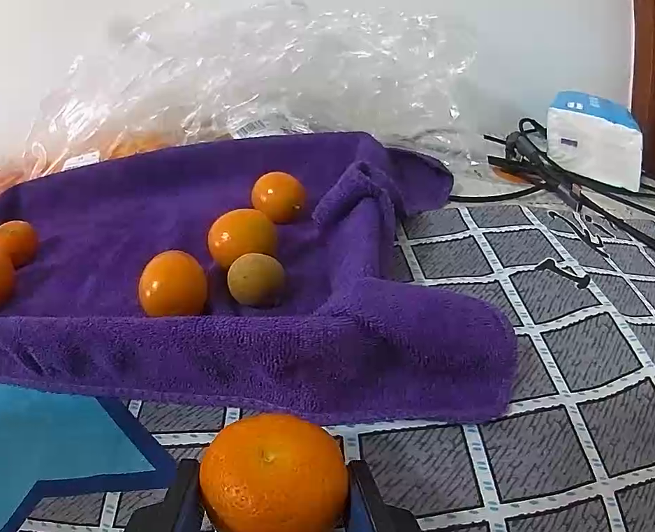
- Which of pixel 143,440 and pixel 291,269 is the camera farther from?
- pixel 291,269
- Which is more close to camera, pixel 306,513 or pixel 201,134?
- pixel 306,513
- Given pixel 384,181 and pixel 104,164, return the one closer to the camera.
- pixel 384,181
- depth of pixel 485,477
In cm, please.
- 11.9 cm
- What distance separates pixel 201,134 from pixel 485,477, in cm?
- 32.3 cm
